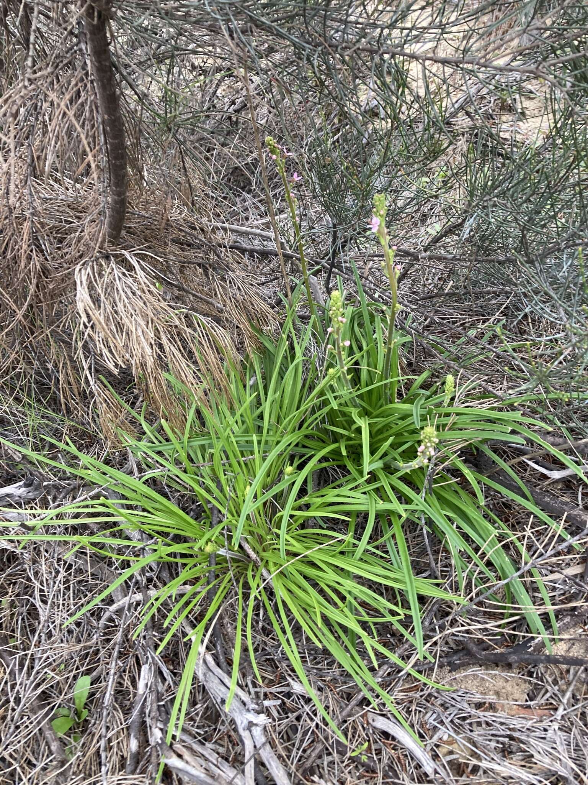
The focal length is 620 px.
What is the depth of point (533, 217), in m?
0.684
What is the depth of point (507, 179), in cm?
71.2
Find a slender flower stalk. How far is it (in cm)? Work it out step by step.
Location: (394, 289)
Opposite edges: (381, 194), (395, 401)
Size in the image = sqrt((395 - 381)**2 + (401 - 194)**2) = 207 px
True size ~ 18.6 cm
Distance = focal length * true size / size in the image = 620 * 18.6 / 207 = 55.7 cm
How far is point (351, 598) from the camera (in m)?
0.607
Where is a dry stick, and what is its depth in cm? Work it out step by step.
Location: (263, 173)
Opposite edges: (225, 32), (291, 305)
Size in the image = sqrt((291 - 225)**2 + (305 - 32)**2) = 281 px
True size ~ 30.1 cm
Distance = focal length * true size / size in the image = 620 * 30.1 / 281 = 66.4 cm
